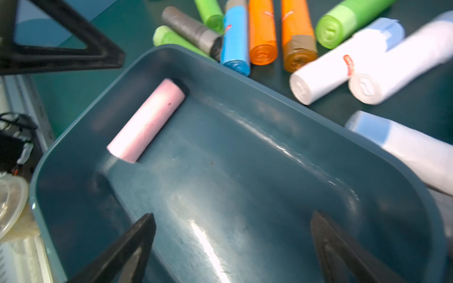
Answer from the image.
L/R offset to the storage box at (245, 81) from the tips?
right by 1.6 centimeters
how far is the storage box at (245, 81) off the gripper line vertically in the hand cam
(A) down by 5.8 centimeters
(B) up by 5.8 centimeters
(B) up by 5.8 centimeters
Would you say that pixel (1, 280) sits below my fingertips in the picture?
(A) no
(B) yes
(B) yes
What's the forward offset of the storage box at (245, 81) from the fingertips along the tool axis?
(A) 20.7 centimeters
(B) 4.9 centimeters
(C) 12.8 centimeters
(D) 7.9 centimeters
(C) 12.8 centimeters
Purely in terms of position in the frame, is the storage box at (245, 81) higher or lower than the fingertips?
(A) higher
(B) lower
(A) higher
